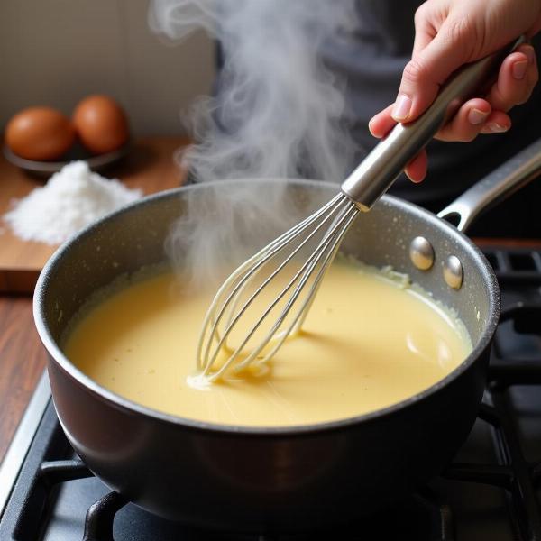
Prompt: Which is nearer to us in this shot, the pan rim at <256, 431> or the brown egg at <39, 133>?
Response: the pan rim

Prompt: Which lies at the greater depth: the pile of white flour at <67, 205> or the whisk wire loop at <252, 270>?
Response: The pile of white flour is more distant.

Prompt: Measure longest side of the pan rim at <256, 431>. Report lengths in millimetres.
Response: Probably 215 millimeters.

Prompt: Before I do anything, I need to know how wide the brown egg at <39, 133> is. Report lengths in millimetres.
Response: Something like 43 millimeters.

Prompt: What does the pile of white flour at <67, 205> measure lengthwise in millimetres?
Response: It's 100 millimeters long.

